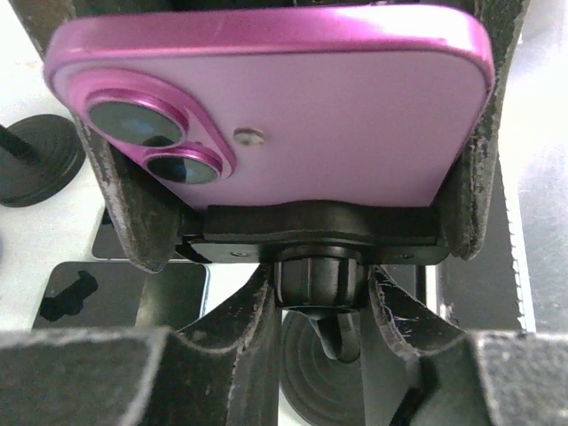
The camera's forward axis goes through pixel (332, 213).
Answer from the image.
**Question:** From the gripper's fingertips, what is the position of the purple phone, in inches? Axes: x right, y down, z forward.
**Answer:** (-0.3, -1.4, -3.4)

